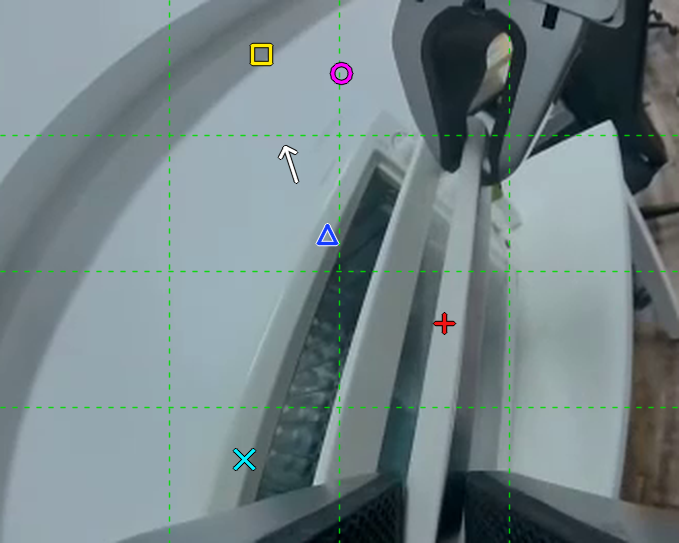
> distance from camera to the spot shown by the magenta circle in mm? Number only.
981
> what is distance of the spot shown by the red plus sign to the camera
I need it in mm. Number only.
126
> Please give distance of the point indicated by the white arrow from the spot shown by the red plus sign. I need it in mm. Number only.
789
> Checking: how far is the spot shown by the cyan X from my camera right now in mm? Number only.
141
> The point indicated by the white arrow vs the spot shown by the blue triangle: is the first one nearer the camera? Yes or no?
No
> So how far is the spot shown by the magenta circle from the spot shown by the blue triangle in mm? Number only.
981
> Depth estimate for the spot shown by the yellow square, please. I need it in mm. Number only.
875
